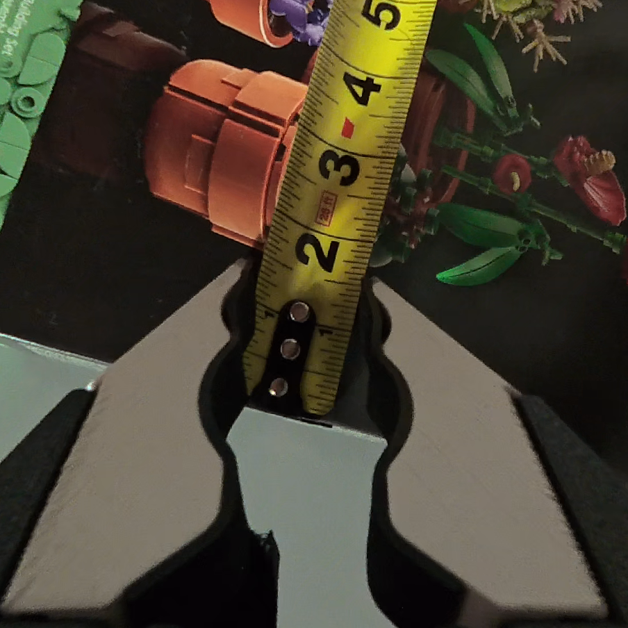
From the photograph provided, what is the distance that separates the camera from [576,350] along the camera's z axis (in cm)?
16.7

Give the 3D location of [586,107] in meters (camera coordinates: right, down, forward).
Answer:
(0.087, -0.066, 0.181)

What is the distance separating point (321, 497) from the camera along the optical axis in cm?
20.3

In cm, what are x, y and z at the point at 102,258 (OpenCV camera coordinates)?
(-5.2, -1.4, 13.8)

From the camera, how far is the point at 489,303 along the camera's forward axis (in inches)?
6.43

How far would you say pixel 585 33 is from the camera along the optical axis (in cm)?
18.5

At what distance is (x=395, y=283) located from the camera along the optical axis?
0.16m

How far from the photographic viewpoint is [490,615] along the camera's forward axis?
0.06 m

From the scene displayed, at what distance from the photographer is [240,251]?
14.7 centimetres

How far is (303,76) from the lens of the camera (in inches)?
6.15

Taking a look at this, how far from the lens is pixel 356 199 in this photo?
147 mm

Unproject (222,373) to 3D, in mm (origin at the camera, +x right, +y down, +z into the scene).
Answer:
(-17, 11, 100)
